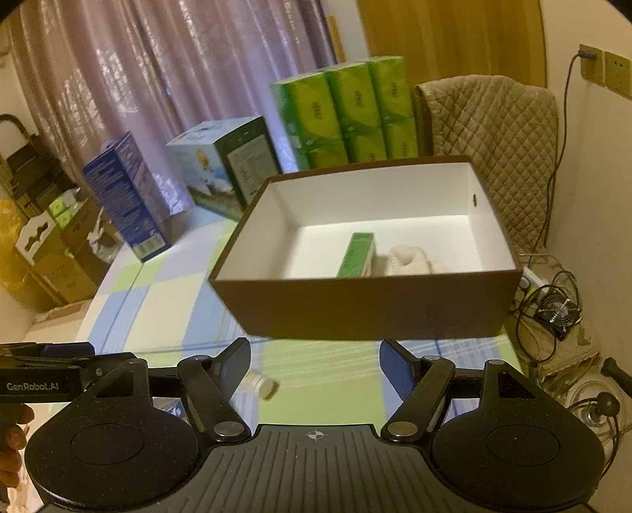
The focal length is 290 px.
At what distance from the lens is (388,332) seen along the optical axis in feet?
1.107

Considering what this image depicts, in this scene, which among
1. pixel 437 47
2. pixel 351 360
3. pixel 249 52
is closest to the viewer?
pixel 351 360

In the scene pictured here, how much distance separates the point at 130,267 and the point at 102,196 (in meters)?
0.207

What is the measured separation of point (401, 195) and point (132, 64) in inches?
60.74

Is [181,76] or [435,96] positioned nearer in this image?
[435,96]

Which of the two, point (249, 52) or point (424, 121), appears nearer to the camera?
point (424, 121)

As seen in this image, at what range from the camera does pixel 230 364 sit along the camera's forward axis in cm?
10.9

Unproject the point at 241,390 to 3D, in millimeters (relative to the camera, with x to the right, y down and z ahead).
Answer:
(-95, 152, 352)

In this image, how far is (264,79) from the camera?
1.220 m

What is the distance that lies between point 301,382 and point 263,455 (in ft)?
1.016

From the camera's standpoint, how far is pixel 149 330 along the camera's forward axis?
474 millimetres

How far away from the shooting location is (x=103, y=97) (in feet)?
3.648

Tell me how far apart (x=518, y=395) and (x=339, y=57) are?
105.2 centimetres

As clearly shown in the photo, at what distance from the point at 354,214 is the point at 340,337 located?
0.242m

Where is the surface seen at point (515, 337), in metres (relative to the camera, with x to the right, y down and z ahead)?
(0.492, 0.159, 0.592)

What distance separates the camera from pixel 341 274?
1.223 feet

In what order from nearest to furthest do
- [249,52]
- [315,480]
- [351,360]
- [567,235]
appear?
1. [315,480]
2. [351,360]
3. [567,235]
4. [249,52]

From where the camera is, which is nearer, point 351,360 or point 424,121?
point 351,360

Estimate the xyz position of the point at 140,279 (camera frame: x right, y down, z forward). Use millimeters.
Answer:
(-399, 16, 593)

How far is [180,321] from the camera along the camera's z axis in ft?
1.537

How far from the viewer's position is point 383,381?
12.46 inches

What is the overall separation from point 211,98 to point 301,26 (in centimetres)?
58.6

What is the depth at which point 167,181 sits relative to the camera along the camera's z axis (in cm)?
153.1
